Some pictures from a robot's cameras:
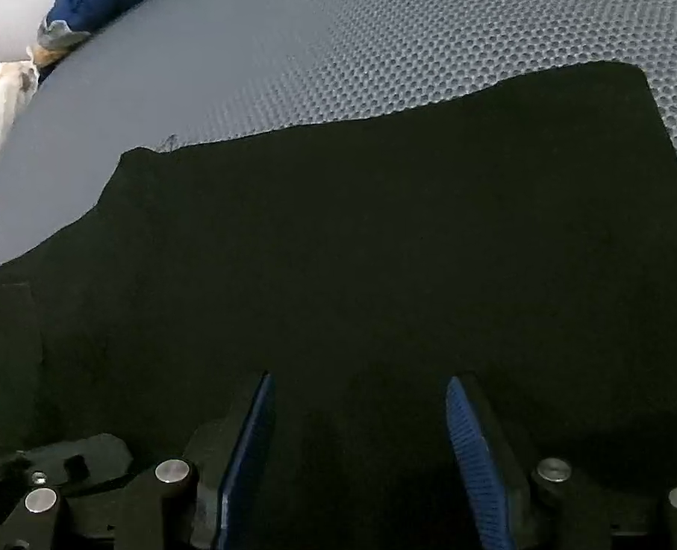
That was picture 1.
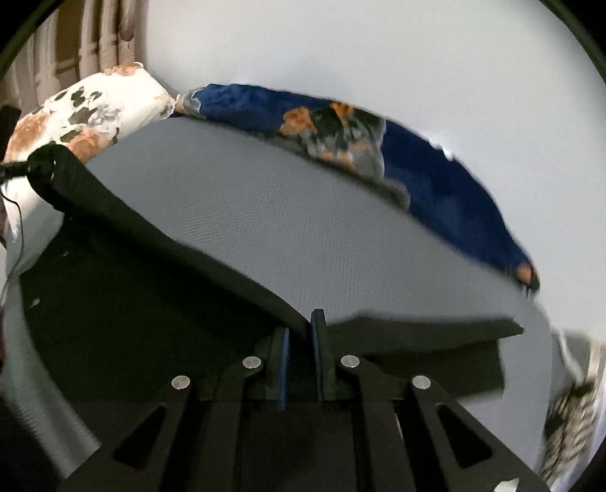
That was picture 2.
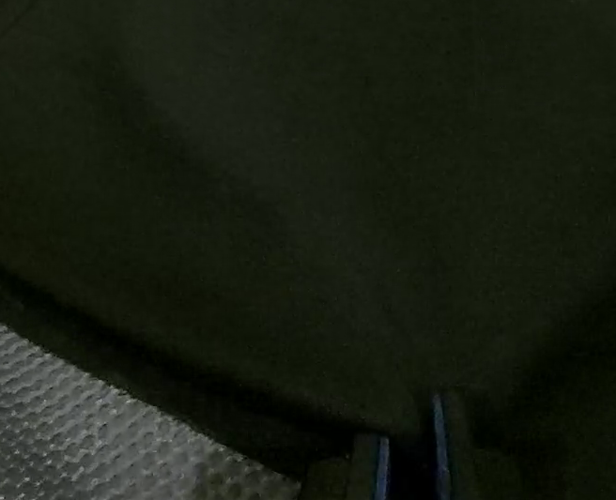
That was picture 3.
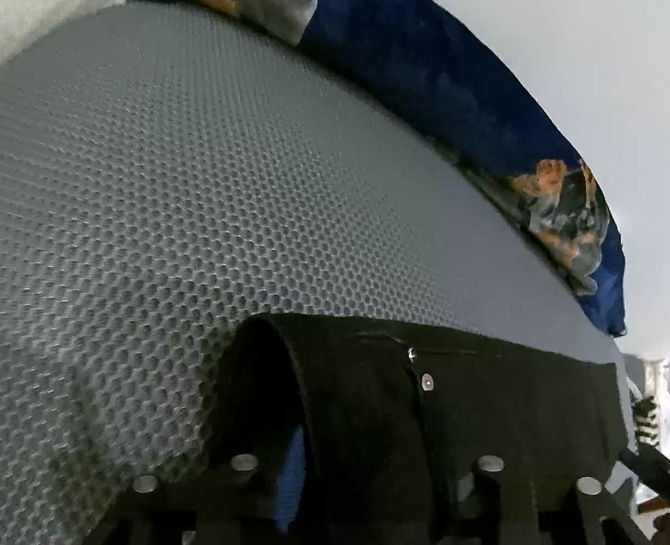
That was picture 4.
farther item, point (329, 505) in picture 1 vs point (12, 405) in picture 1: point (12, 405) in picture 1
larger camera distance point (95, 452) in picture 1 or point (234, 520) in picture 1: point (95, 452) in picture 1
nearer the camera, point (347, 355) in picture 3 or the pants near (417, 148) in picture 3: point (347, 355) in picture 3
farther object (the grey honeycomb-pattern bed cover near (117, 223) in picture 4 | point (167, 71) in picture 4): point (167, 71) in picture 4
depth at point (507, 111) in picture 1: 0.166 metres
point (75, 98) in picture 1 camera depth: 0.448 metres
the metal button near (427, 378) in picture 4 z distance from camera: 0.149 metres
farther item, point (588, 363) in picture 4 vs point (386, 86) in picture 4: point (588, 363) in picture 4
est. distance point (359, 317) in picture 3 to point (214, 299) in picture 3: 0.037 metres
